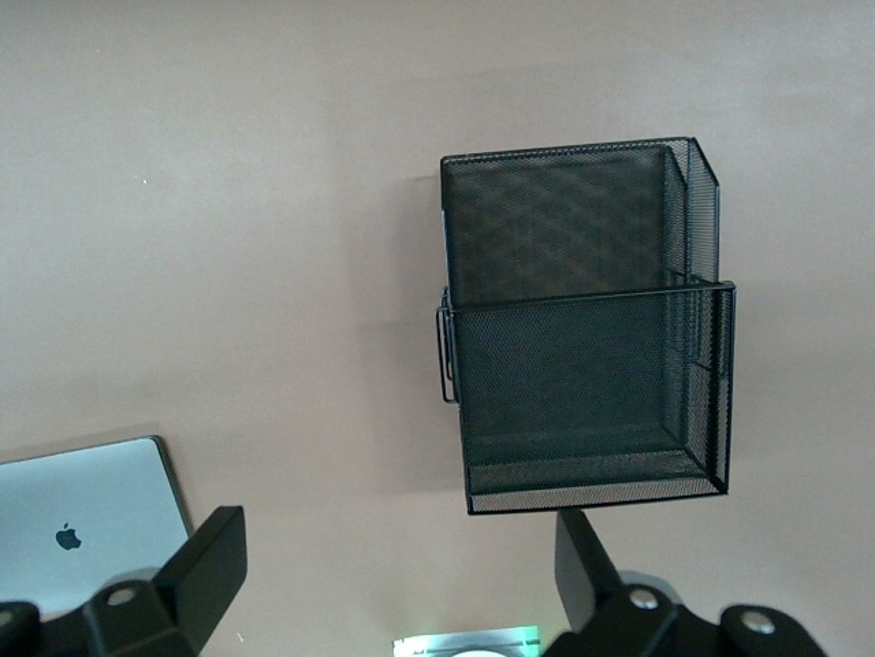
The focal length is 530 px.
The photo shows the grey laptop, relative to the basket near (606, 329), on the left.
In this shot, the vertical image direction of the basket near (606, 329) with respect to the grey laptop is up.
